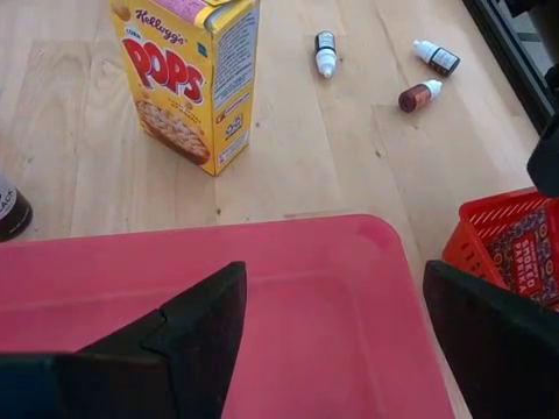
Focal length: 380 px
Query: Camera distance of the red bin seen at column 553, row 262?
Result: Somewhere near 7.4 in.
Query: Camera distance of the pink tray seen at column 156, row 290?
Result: Somewhere near 9.2 in.
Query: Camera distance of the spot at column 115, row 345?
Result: Somewhere near 2.4 in.
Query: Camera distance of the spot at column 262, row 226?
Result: Somewhere near 7.5 in.
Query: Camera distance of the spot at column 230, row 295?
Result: Somewhere near 3.5 in.
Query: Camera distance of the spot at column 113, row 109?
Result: Somewhere near 11.8 in.
